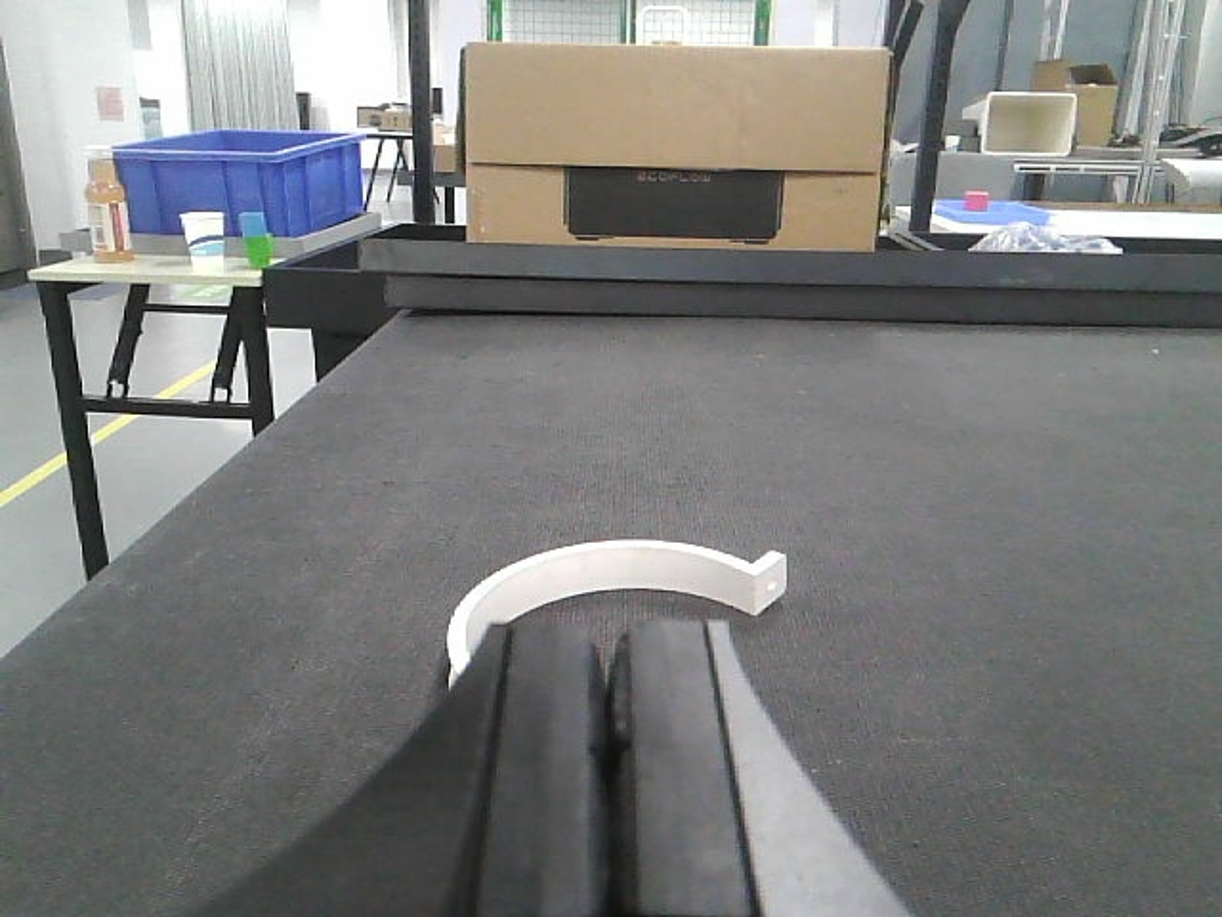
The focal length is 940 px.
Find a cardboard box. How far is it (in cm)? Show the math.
Location: (608, 144)
Edges: (460, 144), (882, 149)
Apparent size = √((882 - 460)² + (149 - 144)²) = 422 px
True size ≈ 46.7 cm
Distance = focal length · true size / apparent size = 940 · 46.7 / 422 = 104.0 cm
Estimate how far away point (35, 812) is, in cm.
32.8
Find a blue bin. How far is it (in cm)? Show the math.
Location: (298, 176)
Edges: (125, 183), (359, 183)
Apparent size = 359 - 125 = 234 px
True size ≈ 42.5 cm
Distance = focal length · true size / apparent size = 940 · 42.5 / 234 = 170.7 cm
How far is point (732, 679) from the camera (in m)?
0.097
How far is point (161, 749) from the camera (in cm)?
36.0
